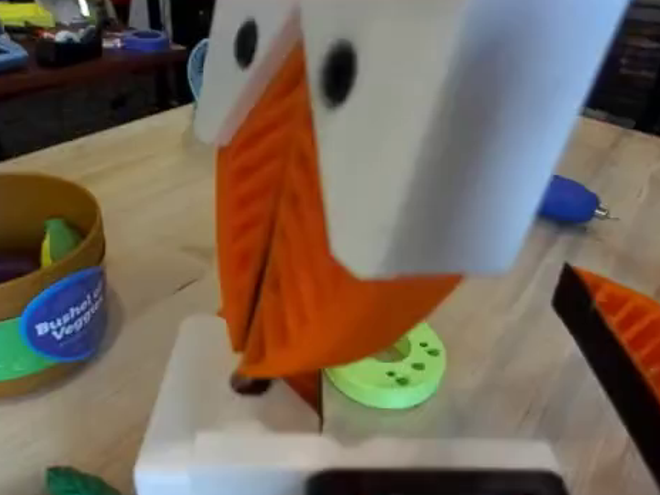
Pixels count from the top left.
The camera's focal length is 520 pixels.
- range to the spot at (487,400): 0.356 meters.
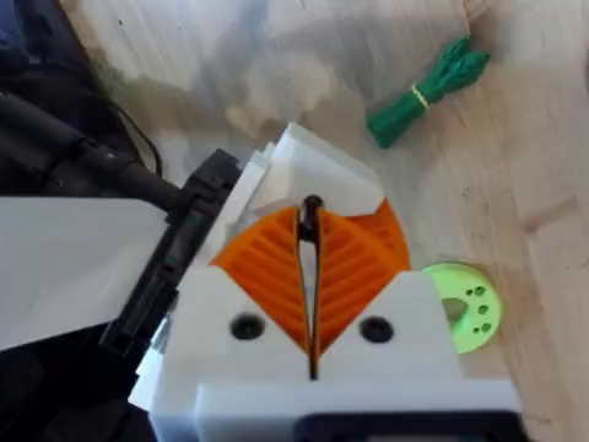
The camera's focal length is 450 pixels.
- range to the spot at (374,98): 0.353 meters.
